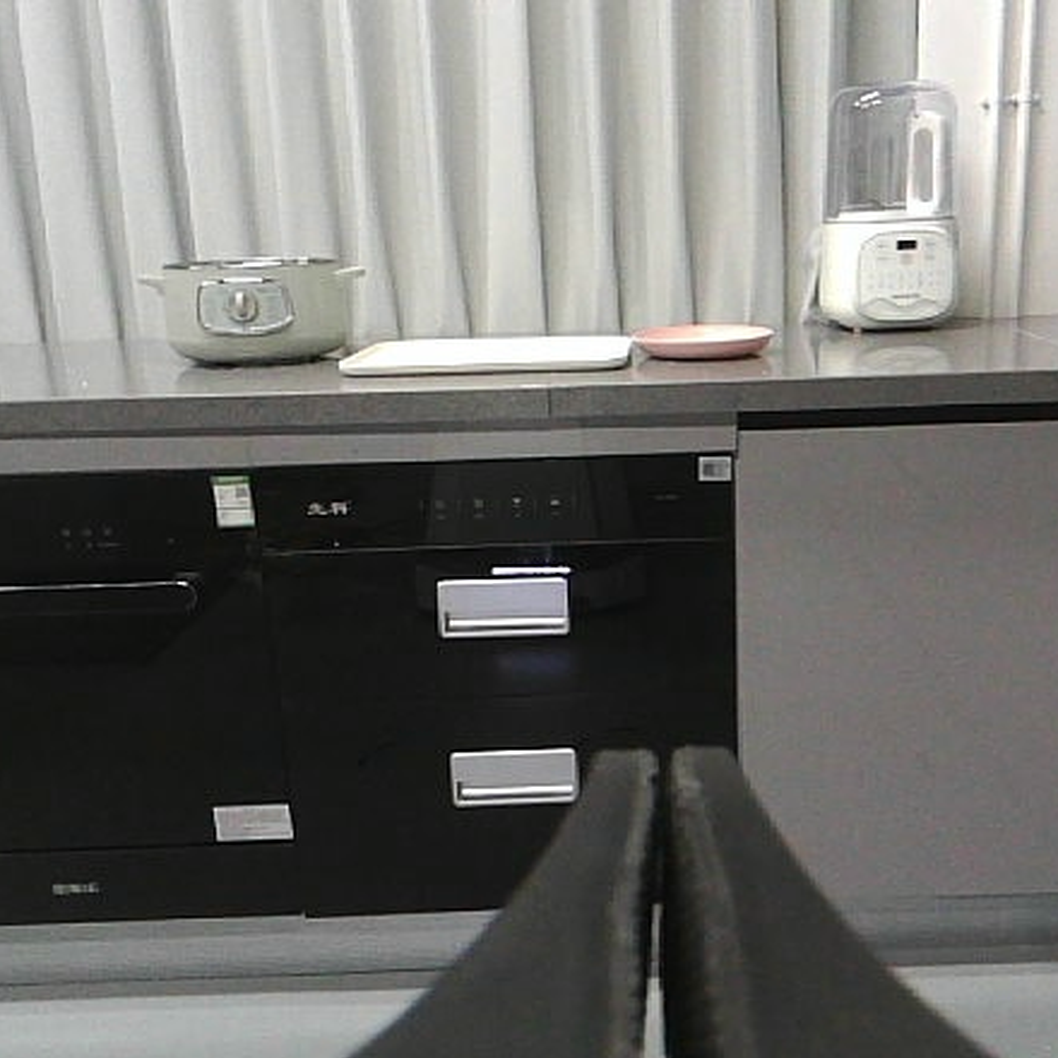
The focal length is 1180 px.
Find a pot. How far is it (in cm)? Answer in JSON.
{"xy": [258, 311], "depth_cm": 160.9}
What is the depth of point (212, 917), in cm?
163.2
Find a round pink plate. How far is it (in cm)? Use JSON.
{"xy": [674, 342], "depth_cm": 157.7}
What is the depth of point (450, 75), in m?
1.916
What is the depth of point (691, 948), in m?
0.093
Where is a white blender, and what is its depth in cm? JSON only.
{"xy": [888, 275], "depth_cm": 170.1}
